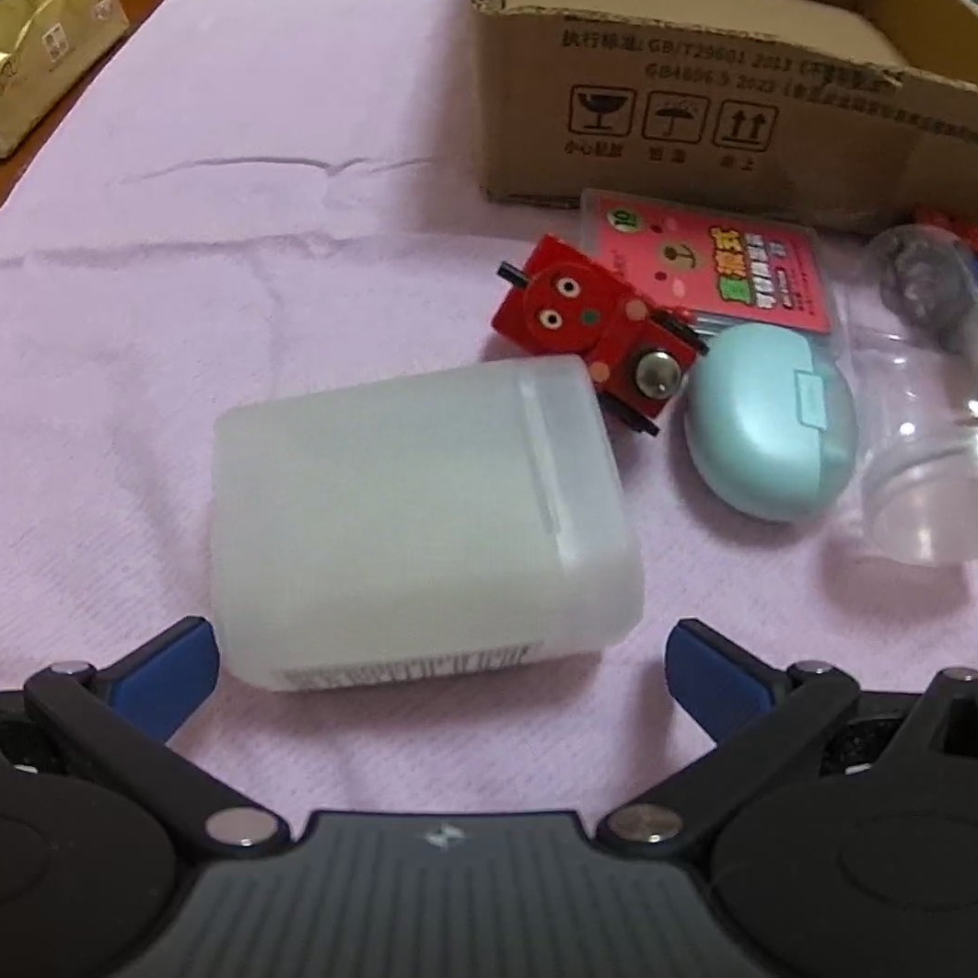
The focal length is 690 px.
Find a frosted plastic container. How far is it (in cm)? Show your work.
Pixel: (423, 526)
Endpoints: (211, 563), (621, 494)
Size in pixels = sqrt((621 - 211)^2 + (563 - 494)^2) = 416 px
Real size ≈ 8.1 cm
Depth = focal length * real size / size in pixels = 690 * 8.1 / 416 = 13.4 cm
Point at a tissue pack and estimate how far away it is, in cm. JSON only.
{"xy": [18, 52], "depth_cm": 25.2}
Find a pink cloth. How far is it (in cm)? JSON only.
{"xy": [254, 210], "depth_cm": 23.3}
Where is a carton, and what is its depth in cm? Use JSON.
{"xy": [679, 43], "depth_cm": 16.4}
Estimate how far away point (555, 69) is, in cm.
17.9
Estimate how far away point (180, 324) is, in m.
0.21
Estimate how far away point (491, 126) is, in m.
0.20
